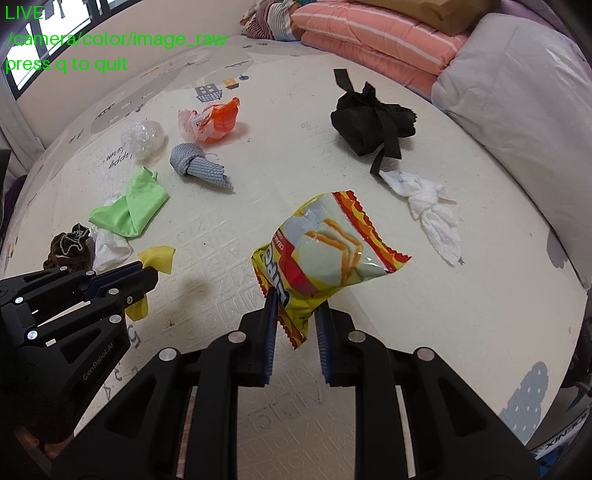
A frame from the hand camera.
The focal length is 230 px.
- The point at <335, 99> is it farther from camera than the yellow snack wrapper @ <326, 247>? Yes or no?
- Yes.
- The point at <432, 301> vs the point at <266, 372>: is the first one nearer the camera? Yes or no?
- No.
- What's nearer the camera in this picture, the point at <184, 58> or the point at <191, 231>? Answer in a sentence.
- Out of the point at <184, 58> and the point at <191, 231>, closest to the camera is the point at <191, 231>.
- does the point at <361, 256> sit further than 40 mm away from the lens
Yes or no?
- Yes.
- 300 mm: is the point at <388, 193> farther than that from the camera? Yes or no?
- No.
